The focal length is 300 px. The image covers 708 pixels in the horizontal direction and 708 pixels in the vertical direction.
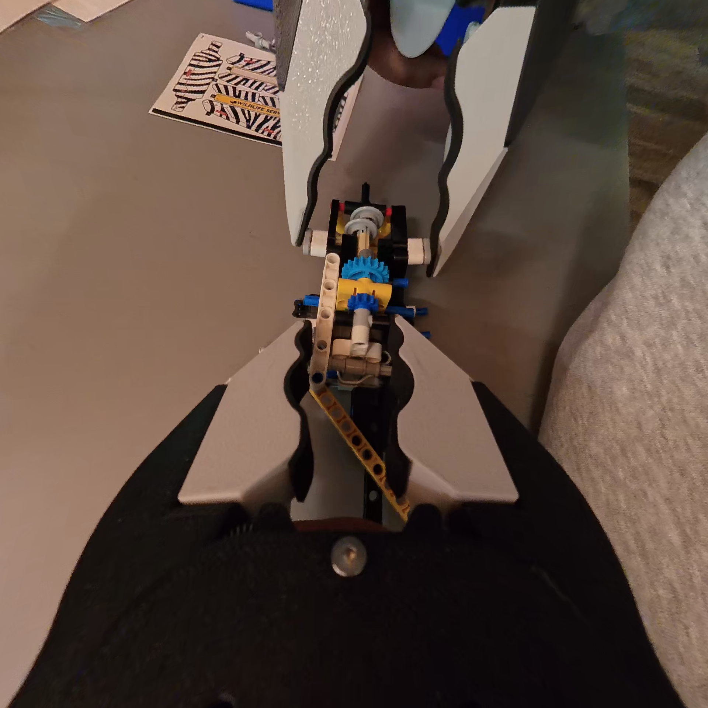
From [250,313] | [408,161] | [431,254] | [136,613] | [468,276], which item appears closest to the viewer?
[136,613]

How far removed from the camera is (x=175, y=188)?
20.6cm

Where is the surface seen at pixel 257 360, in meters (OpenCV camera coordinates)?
(-0.034, 0.002, 0.105)

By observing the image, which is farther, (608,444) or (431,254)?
(431,254)

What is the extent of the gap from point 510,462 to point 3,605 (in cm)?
21.4

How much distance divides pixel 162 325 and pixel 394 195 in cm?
18.2

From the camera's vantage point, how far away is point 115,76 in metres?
0.23

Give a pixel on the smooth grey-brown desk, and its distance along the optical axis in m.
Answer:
(134,287), 0.181 m

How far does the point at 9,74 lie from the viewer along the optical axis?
22.5cm

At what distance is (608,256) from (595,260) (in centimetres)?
1.2

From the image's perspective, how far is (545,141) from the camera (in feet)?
0.84

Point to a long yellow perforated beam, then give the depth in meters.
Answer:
[356, 440], 0.144 meters

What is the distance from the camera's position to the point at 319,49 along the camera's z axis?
11.4cm

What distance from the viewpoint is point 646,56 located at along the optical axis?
105.9 cm

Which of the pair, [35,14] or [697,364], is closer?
[697,364]

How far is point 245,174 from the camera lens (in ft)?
0.71

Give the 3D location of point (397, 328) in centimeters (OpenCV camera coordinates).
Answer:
(1.8, -1.1, 12.3)

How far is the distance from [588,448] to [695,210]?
0.347 ft

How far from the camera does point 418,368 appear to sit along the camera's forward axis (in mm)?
101
